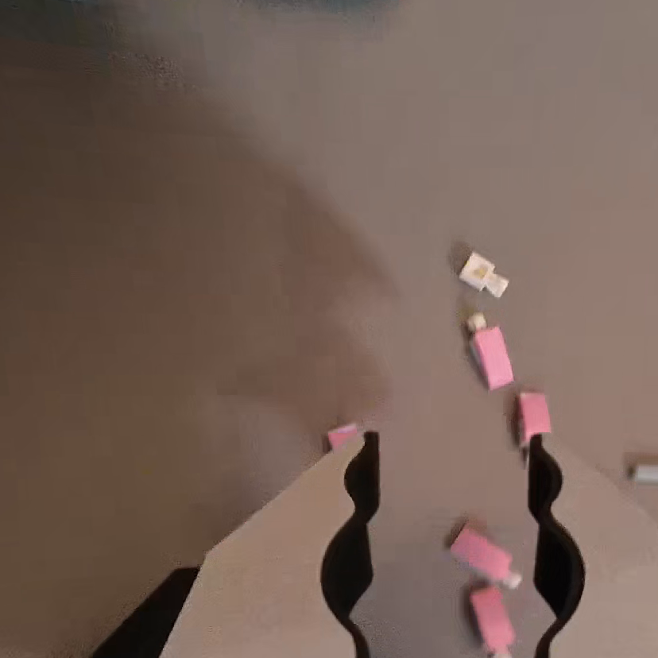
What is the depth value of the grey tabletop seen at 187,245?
Roughly 19.9 cm
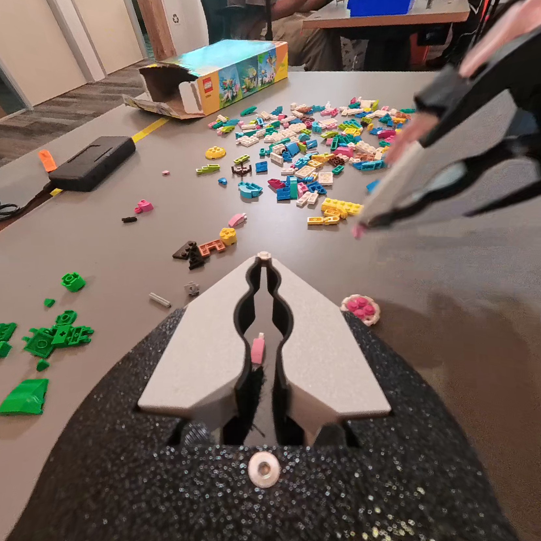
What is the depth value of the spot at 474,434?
Roughly 14.7 cm
